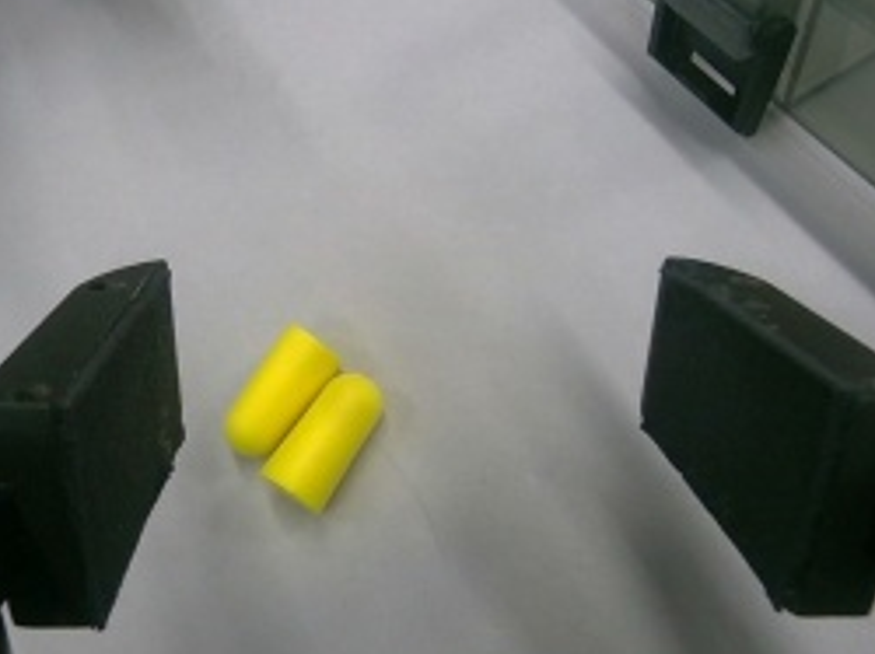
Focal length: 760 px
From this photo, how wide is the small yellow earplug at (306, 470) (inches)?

0.4 in

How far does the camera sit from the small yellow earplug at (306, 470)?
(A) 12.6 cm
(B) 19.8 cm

A

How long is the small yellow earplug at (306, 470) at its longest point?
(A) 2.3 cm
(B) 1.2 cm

A

